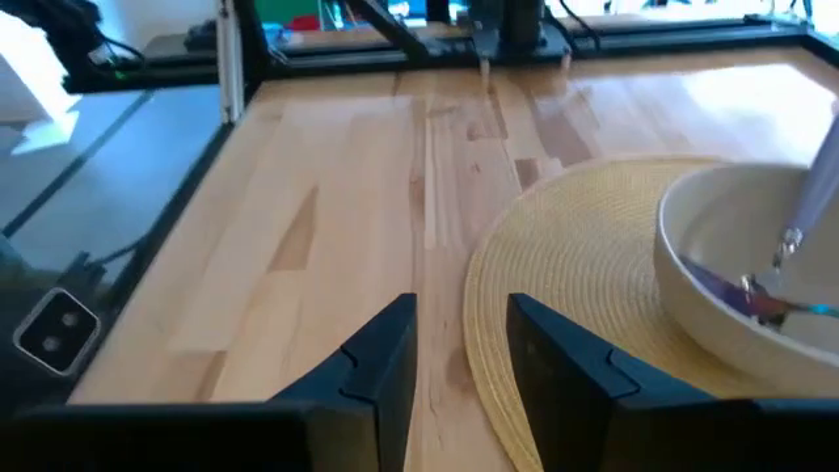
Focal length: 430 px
Which way should I jog the tool to line it up with the bowl located at (716, 243), left or right? Right, that's it.
How far is the bowl located at (716, 243) in front of your fingers, counting only the direction they point? About 16.8 cm.
